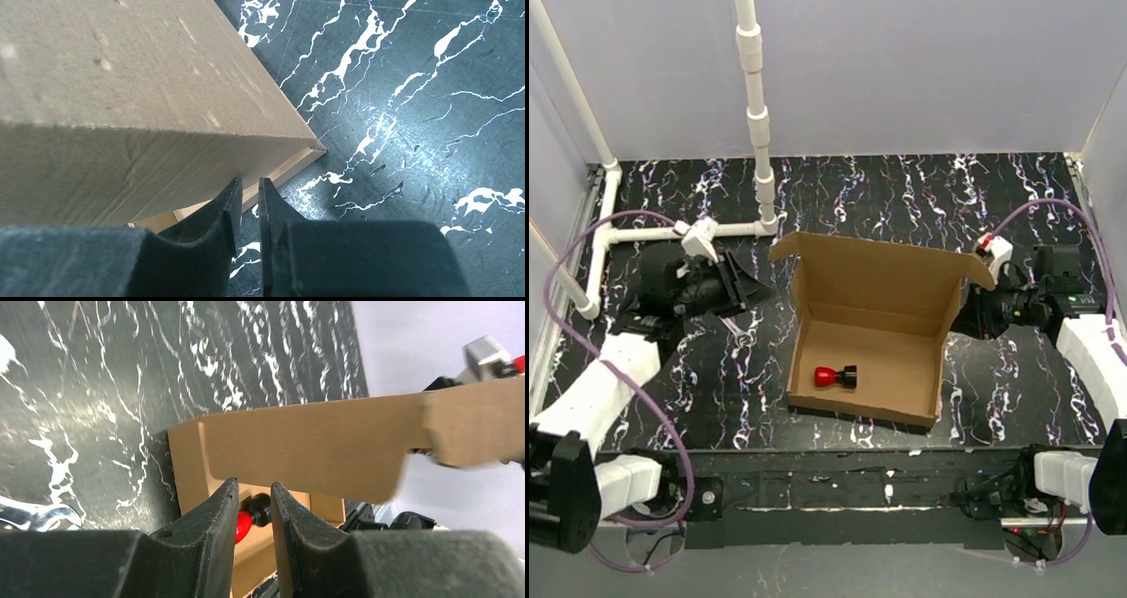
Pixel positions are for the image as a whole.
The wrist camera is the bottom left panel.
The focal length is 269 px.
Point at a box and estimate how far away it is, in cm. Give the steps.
Position in the image: (310, 443)
Edges: (345, 400), (358, 500)
Size in pixels = √((358 − 345)² + (500 − 400)²) = 101 px
Physical size ≈ 6.2 cm
Distance from the camera = focal length × physical size ÷ size in pixels = 269 × 6.2 ÷ 101 = 16.5 cm
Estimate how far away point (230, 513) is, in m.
0.115
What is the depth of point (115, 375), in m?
0.252
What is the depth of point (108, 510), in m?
0.240
